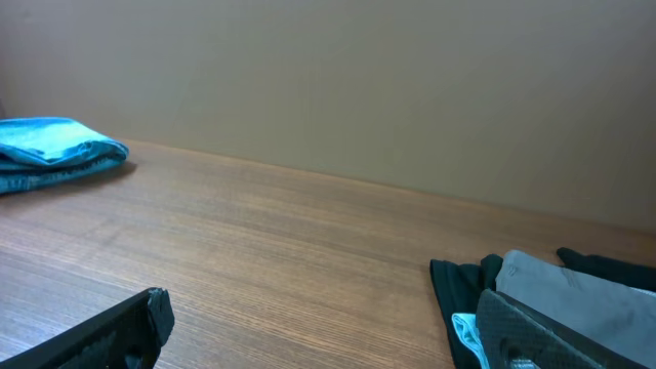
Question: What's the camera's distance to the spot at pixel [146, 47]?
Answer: Estimated at 0.652 metres.

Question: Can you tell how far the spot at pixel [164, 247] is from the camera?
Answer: Somewhere near 0.410 metres.

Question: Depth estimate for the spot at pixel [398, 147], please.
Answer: 0.594 metres or so.

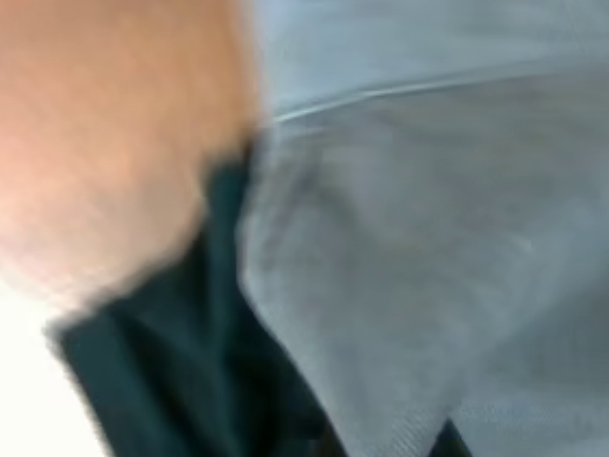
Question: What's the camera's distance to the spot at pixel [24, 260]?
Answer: Estimated at 0.284 metres.

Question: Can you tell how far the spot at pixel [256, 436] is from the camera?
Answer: Somewhere near 0.240 metres.

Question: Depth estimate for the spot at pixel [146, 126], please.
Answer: 0.279 metres or so.

